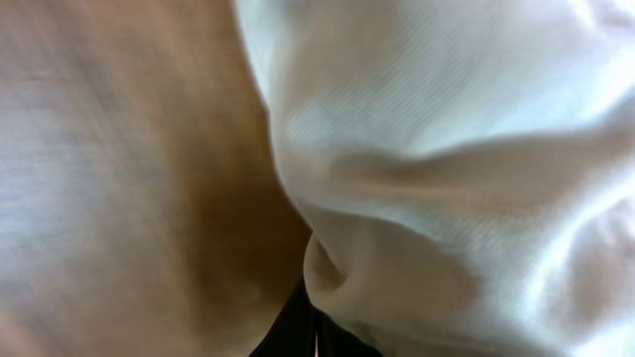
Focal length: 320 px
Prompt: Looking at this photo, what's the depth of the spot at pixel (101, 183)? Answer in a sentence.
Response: Relative to the camera, the spot at pixel (101, 183) sits at a depth of 75 millimetres.

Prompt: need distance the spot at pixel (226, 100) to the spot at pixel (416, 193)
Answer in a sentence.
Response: The estimated distance from the spot at pixel (416, 193) to the spot at pixel (226, 100) is 52 millimetres.

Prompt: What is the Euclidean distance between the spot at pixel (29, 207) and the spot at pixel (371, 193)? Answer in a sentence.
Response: Going straight from the spot at pixel (29, 207) to the spot at pixel (371, 193) covers 77 millimetres.

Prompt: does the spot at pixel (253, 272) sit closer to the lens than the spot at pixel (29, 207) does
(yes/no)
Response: no

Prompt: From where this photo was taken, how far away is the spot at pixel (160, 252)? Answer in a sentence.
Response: The distance between the lens and the spot at pixel (160, 252) is 84 millimetres.

